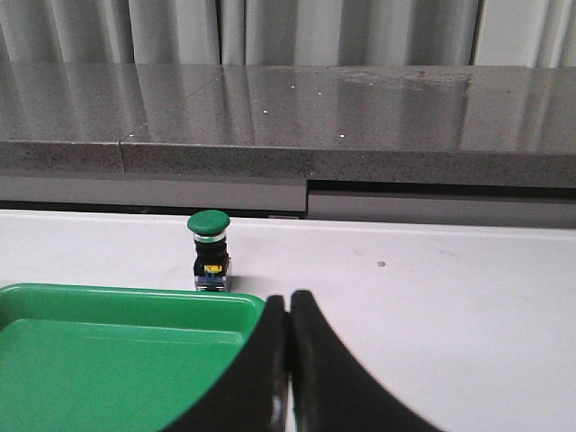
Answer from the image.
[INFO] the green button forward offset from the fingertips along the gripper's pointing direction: 11 in
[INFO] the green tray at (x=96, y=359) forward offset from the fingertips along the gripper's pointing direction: 7 in
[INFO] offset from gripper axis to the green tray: Left: 6 in and down: 6 in
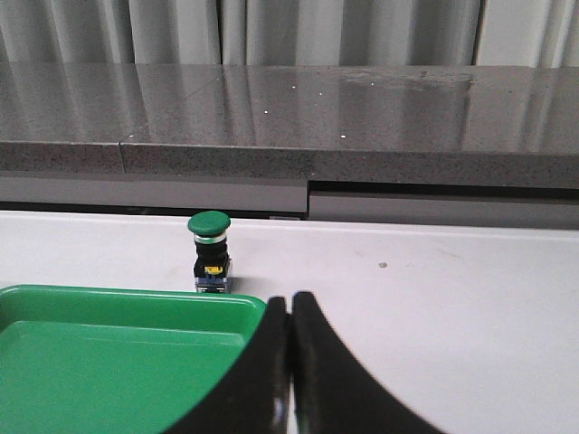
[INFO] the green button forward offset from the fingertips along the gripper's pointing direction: 11 in
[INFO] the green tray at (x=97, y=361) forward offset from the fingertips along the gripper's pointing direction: 7 in
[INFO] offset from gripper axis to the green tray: Left: 6 in and down: 6 in
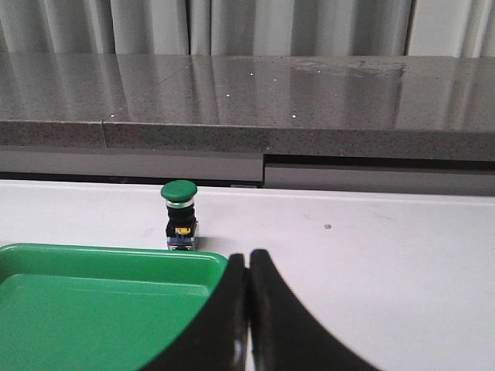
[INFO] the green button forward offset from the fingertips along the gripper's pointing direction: 10 in
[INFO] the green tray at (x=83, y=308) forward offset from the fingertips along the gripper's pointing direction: 7 in
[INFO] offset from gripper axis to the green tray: Left: 6 in and down: 6 in
